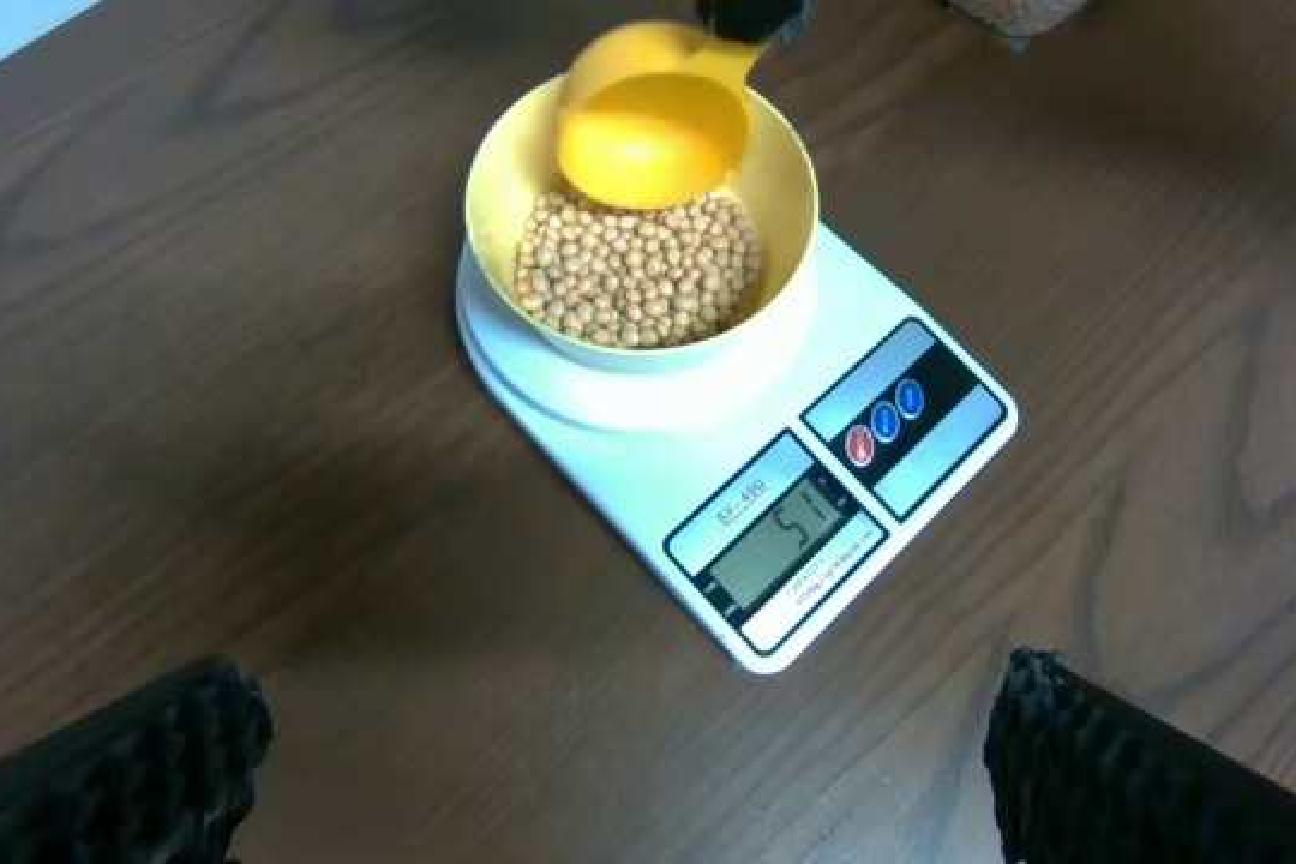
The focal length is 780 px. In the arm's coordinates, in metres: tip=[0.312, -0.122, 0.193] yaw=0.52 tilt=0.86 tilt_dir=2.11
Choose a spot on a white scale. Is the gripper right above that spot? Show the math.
White scale: at (951, 457)
Spot straight below the gripper: (637, 746)
Error right in the picture ≈ 0.120 m
Error up in the picture ≈ 0.103 m
Picture right, in the arm's axes = (cos(yaw), sin(yaw)) = (cos(0.52), sin(0.52)) = (0.868, 0.497)
Picture up, in the arm's axes = (-sin(yaw), cos(yaw)) = (-0.497, 0.868)
Move = error right × picture right + error up × picture up = 0.120 × (0.868, 0.497) + 0.103 × (-0.497, 0.868) = (0.053, 0.149) m
Target = tip + move = (0.312, -0.122) + (0.053, 0.149) = (0.365, 0.027) m
Length of the move = √(0.053² + 0.149²) = 0.158 m
Lined up (within 0.02 m)? 0.158 ≥ 0.02, so no
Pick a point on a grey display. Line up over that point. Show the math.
Grey display: at (793, 550)
Spot straight below the gripper: (637, 746)
Error right in the picture ≈ 0.057 m
Error up in the picture ≈ 0.067 m
Picture right, in the arm's axes = (cos(yaw), sin(yaw)) = (cos(0.52), sin(0.52)) = (0.868, 0.497)
Picture up, in the arm's axes = (-sin(yaw), cos(yaw)) = (-0.497, 0.868)
Move = error right × picture right + error up × picture up = 0.057 × (0.868, 0.497) + 0.067 × (-0.497, 0.868) = (0.016, 0.086) m
Target = tip + move = (0.312, -0.122) + (0.016, 0.086) = (0.328, -0.036) m
Length of the move = √(0.016² + 0.086²) = 0.087 m
Already lined up (within 0.02 m)? 0.087 ≥ 0.02, so no
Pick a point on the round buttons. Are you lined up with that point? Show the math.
Round buttons: at (889, 418)
Spot straight below the gripper: (637, 746)
Error right in the picture ≈ 0.097 m
Error up in the picture ≈ 0.117 m
Picture right, in the arm's axes = (cos(yaw), sin(yaw)) = (cos(0.52), sin(0.52)) = (0.868, 0.497)
Picture up, in the arm's axes = (-sin(yaw), cos(yaw)) = (-0.497, 0.868)
Move = error right × picture right + error up × picture up = 0.097 × (0.868, 0.497) + 0.117 × (-0.497, 0.868) = (0.026, 0.150) m
Target = tip + move = (0.312, -0.122) + (0.026, 0.150) = (0.338, 0.028) m
Length of the move = √(0.026² + 0.150²) = 0.152 m
Lined up (within 0.02 m)? 0.152 ≥ 0.02, so no
